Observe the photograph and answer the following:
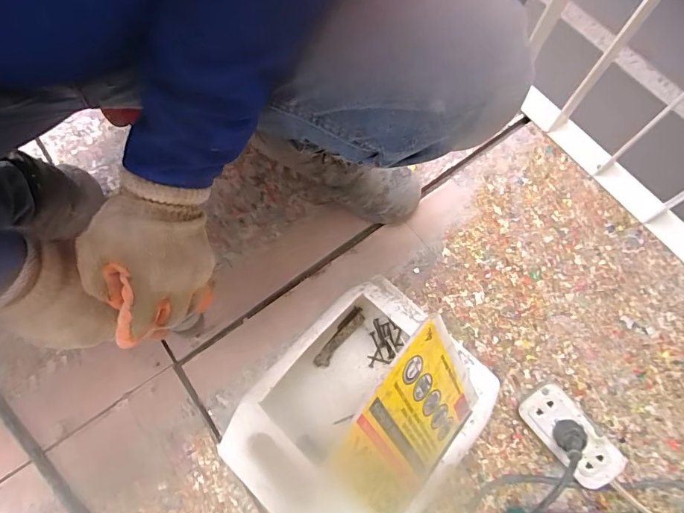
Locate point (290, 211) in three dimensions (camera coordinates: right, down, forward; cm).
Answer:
(-7.5, -6.6, 62.3)

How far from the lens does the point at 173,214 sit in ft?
1.083

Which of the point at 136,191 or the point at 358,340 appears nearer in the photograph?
the point at 136,191

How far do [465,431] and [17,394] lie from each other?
52.5 cm

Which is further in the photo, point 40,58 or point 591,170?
point 591,170

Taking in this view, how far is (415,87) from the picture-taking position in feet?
0.838

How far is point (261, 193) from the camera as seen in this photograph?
63.2 centimetres

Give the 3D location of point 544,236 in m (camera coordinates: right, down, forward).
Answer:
(0.291, -0.028, 0.612)

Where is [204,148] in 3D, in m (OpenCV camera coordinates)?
(-0.100, -0.079, 0.312)

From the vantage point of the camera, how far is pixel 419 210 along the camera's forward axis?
0.629m

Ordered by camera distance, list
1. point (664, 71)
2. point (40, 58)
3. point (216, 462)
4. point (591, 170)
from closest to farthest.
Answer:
point (40, 58), point (216, 462), point (591, 170), point (664, 71)

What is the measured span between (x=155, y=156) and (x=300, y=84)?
116 mm

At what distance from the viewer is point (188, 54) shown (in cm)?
26.6

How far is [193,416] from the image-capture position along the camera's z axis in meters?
0.519

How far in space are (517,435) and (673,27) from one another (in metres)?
1.295

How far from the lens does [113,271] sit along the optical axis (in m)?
0.314

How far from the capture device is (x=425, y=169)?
25.57 inches

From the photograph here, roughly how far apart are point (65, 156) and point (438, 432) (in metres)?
0.639

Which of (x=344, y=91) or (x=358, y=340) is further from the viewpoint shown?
(x=358, y=340)

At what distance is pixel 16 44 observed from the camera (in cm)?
25.7

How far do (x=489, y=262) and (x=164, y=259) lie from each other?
0.443 m

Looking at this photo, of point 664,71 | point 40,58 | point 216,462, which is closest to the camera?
point 40,58

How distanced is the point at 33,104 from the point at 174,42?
0.563 ft
